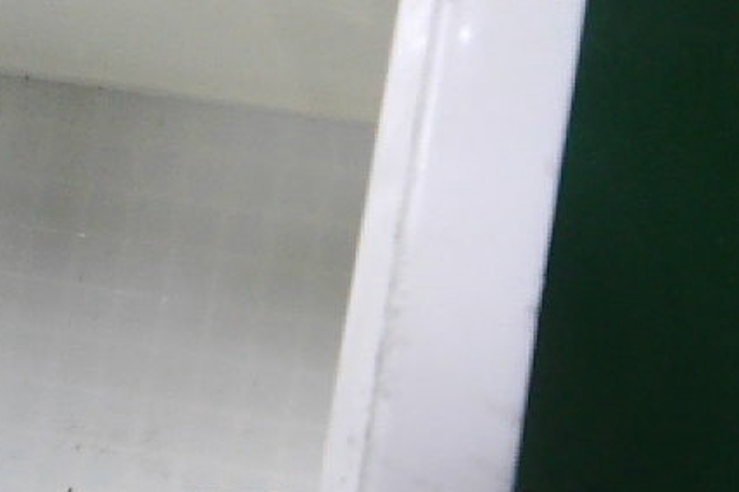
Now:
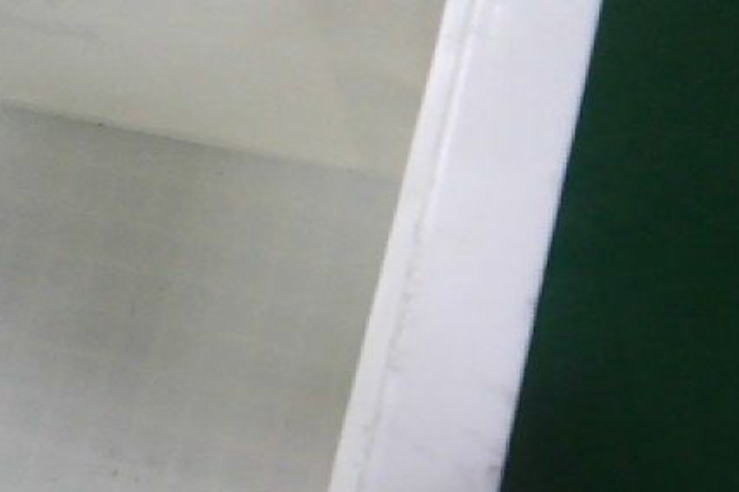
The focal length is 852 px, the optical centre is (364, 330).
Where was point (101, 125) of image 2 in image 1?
[34, 65]
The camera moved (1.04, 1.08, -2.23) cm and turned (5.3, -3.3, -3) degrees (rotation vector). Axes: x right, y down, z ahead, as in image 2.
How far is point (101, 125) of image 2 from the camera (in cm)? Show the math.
Same point in image 1: (34, 65)
Lens distortion: small
Without the rotation = (34, 65) rotated by (-5.3, 3.3, 3) degrees = (108, 139)
Shift in y = 139 - 125 = 14 px
Pixels from centre = 139 - 330 = -191 px
Depth = (focal length * move down - pixels from centre * move ahead) / shift = (852 * 1.08 - (-191) * (-2.23)) / 14 = (920.16 - 425.93) / 14 = 494.23 / 14 = 35.3 cm
